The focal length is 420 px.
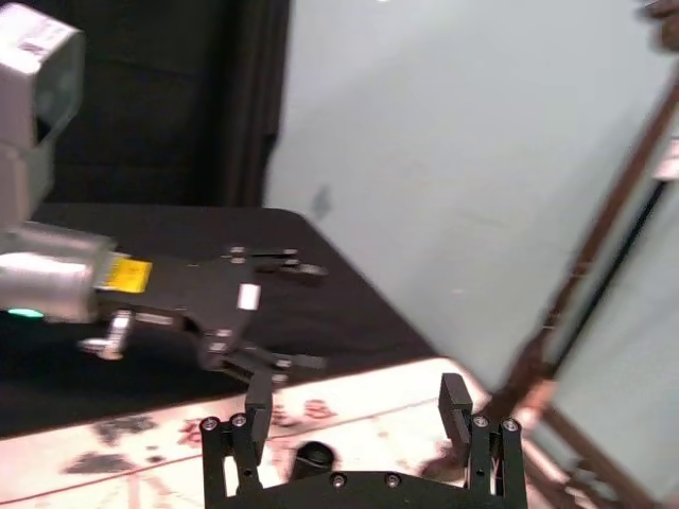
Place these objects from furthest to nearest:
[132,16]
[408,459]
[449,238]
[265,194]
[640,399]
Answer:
[265,194]
[132,16]
[449,238]
[640,399]
[408,459]

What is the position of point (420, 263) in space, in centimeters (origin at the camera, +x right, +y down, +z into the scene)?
(11.5, 1.2, 57.2)

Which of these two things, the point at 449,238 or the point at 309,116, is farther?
the point at 309,116

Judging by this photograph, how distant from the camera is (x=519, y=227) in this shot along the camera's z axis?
0.440 meters

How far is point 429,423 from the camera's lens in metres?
0.375

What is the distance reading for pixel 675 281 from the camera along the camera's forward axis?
15.17 inches

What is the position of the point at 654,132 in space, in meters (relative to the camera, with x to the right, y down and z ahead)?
(0.217, -0.084, 0.283)

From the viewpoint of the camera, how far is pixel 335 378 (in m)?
0.407

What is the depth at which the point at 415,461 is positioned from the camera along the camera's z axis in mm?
336

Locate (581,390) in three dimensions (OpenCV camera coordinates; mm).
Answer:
(267, 148, 450)

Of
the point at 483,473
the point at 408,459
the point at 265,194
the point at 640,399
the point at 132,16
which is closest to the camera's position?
the point at 483,473

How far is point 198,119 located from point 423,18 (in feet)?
1.789

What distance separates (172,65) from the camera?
815 millimetres

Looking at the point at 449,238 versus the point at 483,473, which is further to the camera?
the point at 449,238

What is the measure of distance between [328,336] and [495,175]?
0.844 feet

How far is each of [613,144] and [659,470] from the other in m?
0.322

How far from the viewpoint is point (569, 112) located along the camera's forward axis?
391 millimetres

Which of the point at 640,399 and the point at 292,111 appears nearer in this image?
the point at 640,399

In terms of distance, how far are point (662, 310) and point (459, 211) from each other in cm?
22.3

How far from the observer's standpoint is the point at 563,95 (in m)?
0.394

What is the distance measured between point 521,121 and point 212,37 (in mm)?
668

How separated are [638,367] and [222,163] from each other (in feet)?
2.774

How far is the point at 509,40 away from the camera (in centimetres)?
43.4
